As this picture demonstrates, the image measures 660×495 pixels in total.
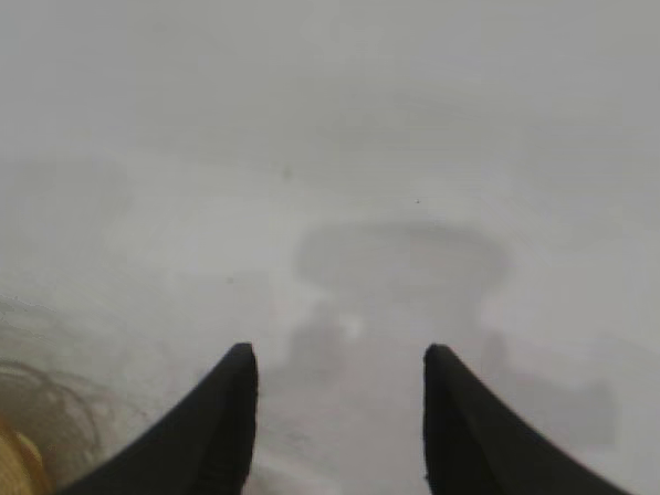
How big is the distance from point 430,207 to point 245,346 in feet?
0.320

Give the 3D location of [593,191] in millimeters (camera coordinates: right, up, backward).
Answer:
(108, 23, -230)

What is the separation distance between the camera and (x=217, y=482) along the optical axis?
0.089m

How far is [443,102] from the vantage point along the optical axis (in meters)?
0.242

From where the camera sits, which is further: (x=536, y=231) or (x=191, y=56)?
(x=191, y=56)

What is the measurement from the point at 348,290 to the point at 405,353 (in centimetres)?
3.5

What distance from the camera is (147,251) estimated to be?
25.1 centimetres

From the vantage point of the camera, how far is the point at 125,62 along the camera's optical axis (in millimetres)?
265

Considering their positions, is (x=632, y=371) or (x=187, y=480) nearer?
(x=187, y=480)

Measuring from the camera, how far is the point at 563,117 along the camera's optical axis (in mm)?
235

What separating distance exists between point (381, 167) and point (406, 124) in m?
0.022

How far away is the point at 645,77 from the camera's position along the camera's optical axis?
234 mm

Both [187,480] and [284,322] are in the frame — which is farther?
[284,322]

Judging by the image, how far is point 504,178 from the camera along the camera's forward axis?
23.4 centimetres

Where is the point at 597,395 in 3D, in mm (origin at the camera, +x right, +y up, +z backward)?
(104, -58, -221)

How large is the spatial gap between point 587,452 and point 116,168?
0.757ft

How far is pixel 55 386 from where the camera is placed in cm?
25.0

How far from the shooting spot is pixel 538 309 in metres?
0.227

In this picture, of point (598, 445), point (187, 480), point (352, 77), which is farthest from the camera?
point (352, 77)

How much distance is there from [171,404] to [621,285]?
19.1 centimetres

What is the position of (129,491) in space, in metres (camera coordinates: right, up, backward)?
(-0.024, -0.029, -0.070)

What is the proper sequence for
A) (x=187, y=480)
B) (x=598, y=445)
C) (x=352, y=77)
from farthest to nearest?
(x=352, y=77)
(x=598, y=445)
(x=187, y=480)

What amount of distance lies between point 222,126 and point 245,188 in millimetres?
31
